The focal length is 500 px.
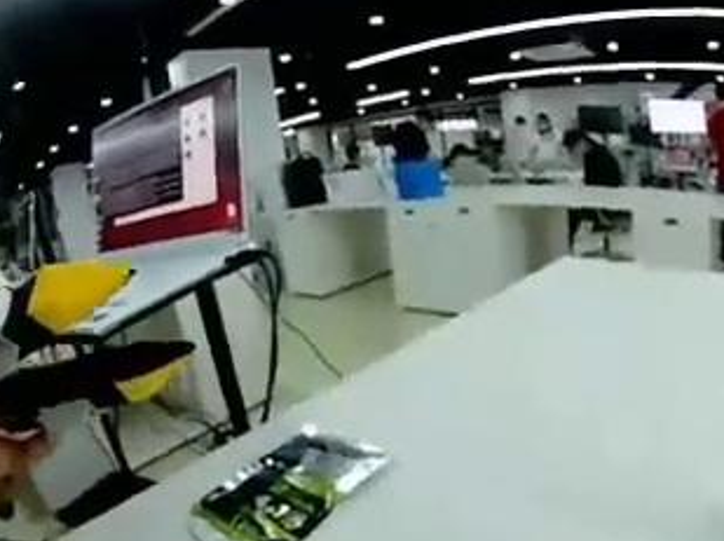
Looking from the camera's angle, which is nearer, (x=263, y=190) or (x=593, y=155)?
(x=593, y=155)

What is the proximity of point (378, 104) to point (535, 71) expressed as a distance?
198.6 centimetres

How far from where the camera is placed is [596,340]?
645 millimetres

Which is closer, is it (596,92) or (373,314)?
(373,314)

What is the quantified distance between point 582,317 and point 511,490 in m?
0.47

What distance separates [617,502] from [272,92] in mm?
5052

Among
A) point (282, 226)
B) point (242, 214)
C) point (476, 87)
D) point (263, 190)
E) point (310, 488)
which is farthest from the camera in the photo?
point (476, 87)

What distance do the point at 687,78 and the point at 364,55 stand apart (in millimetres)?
3852

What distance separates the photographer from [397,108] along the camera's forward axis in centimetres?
583.3

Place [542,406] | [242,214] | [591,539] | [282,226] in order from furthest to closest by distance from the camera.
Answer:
[282,226] > [242,214] > [542,406] > [591,539]

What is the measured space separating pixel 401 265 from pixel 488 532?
2.94 meters

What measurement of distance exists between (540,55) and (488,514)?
6.26 m

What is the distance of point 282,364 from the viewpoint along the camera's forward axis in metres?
2.72

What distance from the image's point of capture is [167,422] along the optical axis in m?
2.07

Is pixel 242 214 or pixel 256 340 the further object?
pixel 256 340

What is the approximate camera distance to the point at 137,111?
69.0 cm

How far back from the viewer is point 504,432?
44.8cm

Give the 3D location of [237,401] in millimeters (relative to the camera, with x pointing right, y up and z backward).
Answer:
(-220, -226, -831)

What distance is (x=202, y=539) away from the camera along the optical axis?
339mm

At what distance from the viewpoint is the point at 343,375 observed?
2.43 m

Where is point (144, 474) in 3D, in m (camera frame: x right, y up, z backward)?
(-0.861, -0.762, -1.683)

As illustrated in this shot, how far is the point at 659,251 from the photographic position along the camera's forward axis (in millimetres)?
2077

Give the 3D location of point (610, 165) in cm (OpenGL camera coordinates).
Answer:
(196.3, 92.9, -359.1)
